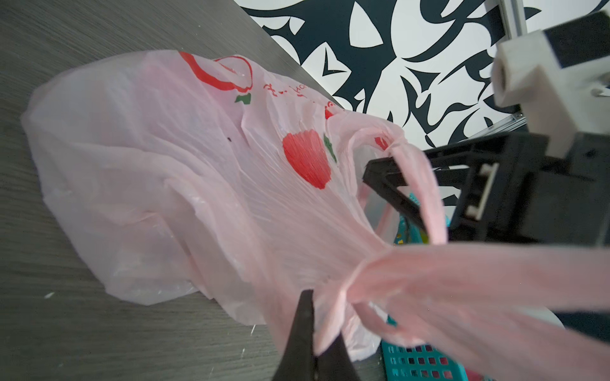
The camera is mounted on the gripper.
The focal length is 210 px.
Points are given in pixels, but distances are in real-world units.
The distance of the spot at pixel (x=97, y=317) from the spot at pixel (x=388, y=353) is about 306 mm.
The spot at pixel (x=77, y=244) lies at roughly 127 mm from the camera.
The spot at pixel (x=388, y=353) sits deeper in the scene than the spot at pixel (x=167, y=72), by 148 mm.
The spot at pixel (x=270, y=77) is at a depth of 179 mm.
